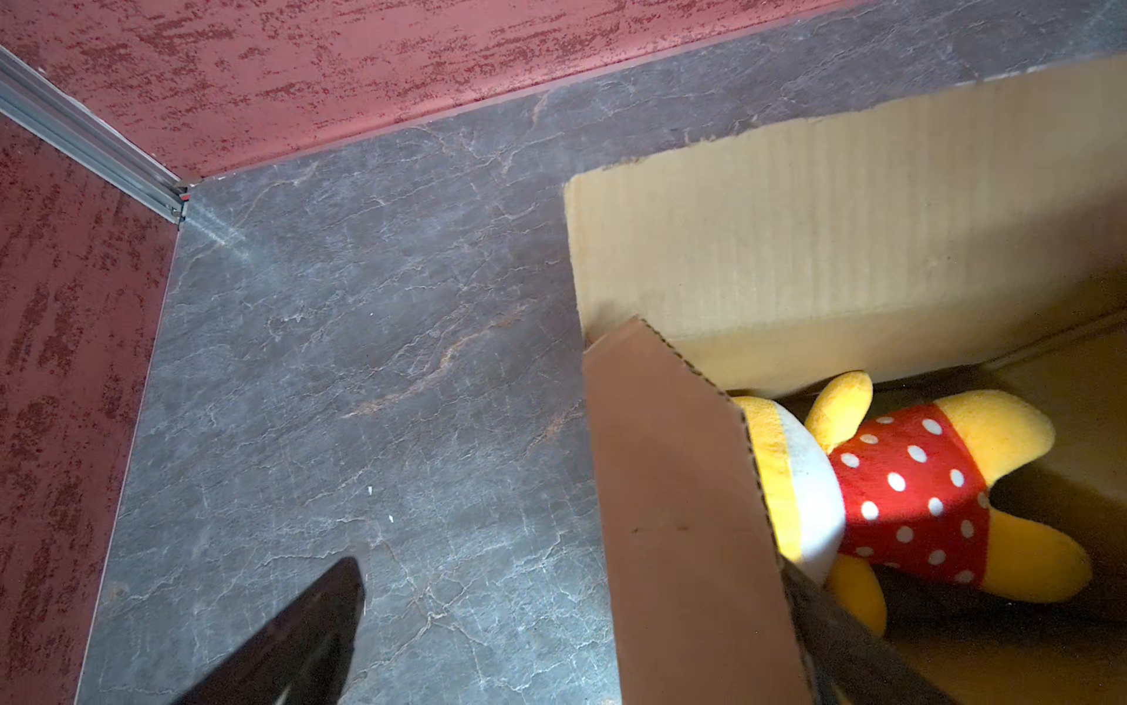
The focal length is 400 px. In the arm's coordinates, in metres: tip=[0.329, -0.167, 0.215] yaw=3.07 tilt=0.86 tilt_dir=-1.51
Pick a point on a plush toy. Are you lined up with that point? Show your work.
Plush toy: pixel (878, 490)
Going straight down, the gripper lands at: (599, 542)
Error right in the image: about 0.145 m
Error up in the image: about 0.024 m
Image right, in the arm's axes = (cos(yaw), sin(yaw)) = (cos(3.07), sin(3.07)) = (-0.997, 0.072)
Image up, in the arm's axes = (-sin(yaw), cos(yaw)) = (-0.072, -0.997)
Move = error right * image right + error up * image up = 0.145 * (-0.997, 0.072) + 0.024 * (-0.072, -0.997) = (-0.146, -0.013) m
New position = tip + move = (0.329, -0.167) + (-0.146, -0.013) = (0.183, -0.180) m
Length of the move = sqrt((-0.146)^2 + (-0.013)^2) = 0.147 m
Lined up (within 0.02 m)? 0.147 >= 0.02, so no
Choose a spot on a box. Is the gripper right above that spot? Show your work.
Box: pixel (906, 241)
Going straight down, the gripper lands at: (599, 542)
Error right in the image: about 0.124 m
Error up in the image: about 0.099 m
Image right, in the arm's axes = (cos(yaw), sin(yaw)) = (cos(3.07), sin(3.07)) = (-0.997, 0.072)
Image up, in the arm's axes = (-sin(yaw), cos(yaw)) = (-0.072, -0.997)
Move = error right * image right + error up * image up = 0.124 * (-0.997, 0.072) + 0.099 * (-0.072, -0.997) = (-0.131, -0.090) m
New position = tip + move = (0.329, -0.167) + (-0.131, -0.090) = (0.198, -0.257) m
Length of the move = sqrt((-0.131)^2 + (-0.090)^2) = 0.159 m
Lined up (within 0.02 m)? 0.159 >= 0.02, so no
